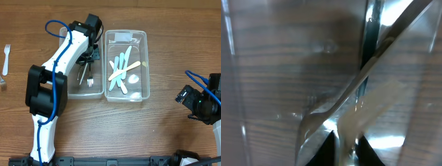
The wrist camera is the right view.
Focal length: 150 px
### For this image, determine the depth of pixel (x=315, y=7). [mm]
I'd estimate 113 millimetres.

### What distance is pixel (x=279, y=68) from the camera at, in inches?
The camera is 5.3 inches from pixel (x=279, y=68).

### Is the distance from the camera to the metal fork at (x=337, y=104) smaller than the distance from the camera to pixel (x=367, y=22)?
No.

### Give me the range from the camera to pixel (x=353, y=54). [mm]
Close to 120 millimetres.

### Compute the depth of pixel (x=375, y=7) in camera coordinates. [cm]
It's about 10.6 centimetres away.

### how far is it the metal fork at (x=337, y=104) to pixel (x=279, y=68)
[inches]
About 2.3 inches apart.

